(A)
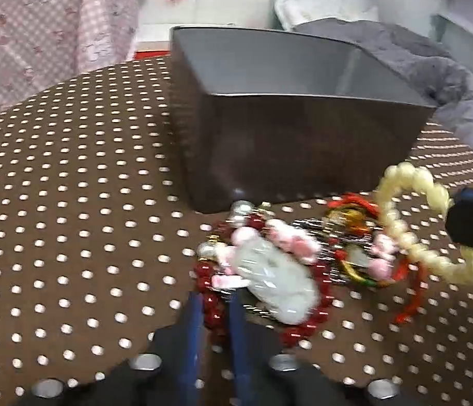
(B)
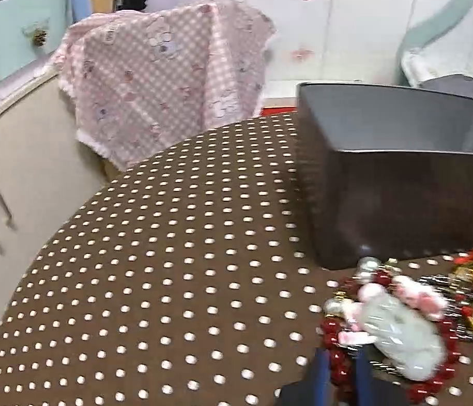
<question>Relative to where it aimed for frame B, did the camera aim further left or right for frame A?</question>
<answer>right</answer>
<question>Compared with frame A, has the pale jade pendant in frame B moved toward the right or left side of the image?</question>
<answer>right</answer>
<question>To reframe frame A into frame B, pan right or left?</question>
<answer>left</answer>
